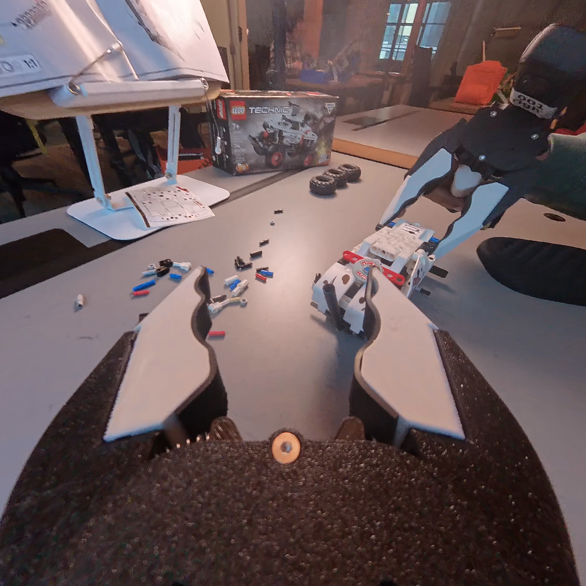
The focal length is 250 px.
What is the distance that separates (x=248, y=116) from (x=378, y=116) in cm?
87.9

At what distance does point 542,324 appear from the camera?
279 millimetres

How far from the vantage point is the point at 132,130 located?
184.2 cm

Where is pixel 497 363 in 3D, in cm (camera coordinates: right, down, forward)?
(19.7, 6.8, 23.7)

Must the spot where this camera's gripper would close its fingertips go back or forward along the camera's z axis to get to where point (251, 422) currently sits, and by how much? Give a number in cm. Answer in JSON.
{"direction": "forward", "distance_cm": 3.3}

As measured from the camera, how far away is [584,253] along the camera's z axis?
360 millimetres

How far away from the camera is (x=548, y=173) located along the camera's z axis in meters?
0.289

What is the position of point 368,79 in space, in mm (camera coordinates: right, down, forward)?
(1041, -2942, 3388)

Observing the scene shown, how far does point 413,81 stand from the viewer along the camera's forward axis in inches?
106.01

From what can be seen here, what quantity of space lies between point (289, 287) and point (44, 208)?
2.322m

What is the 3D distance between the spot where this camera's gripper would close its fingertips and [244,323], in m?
0.122

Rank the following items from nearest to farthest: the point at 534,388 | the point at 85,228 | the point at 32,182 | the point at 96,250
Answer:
the point at 534,388 → the point at 96,250 → the point at 85,228 → the point at 32,182

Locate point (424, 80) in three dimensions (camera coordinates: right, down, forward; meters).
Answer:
(1.448, -2.341, 2.703)

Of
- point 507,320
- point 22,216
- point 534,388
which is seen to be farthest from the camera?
point 22,216

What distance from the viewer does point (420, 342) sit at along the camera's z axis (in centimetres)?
8.4

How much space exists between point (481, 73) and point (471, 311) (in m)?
3.236

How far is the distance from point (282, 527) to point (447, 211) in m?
0.573

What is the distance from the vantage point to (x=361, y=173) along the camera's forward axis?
622 millimetres

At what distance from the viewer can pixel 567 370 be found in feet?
0.773

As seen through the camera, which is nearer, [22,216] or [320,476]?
[320,476]

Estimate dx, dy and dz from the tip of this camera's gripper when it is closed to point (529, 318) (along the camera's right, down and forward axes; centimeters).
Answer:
(27.3, 4.4, 13.1)

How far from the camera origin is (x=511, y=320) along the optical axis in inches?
11.02

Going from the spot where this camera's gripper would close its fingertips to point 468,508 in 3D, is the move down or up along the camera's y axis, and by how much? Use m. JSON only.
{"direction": "down", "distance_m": 0.053}

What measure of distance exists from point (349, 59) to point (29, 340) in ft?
14.285

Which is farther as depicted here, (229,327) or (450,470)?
(229,327)

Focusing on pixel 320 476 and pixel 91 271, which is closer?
pixel 320 476

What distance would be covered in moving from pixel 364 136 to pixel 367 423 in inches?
35.69
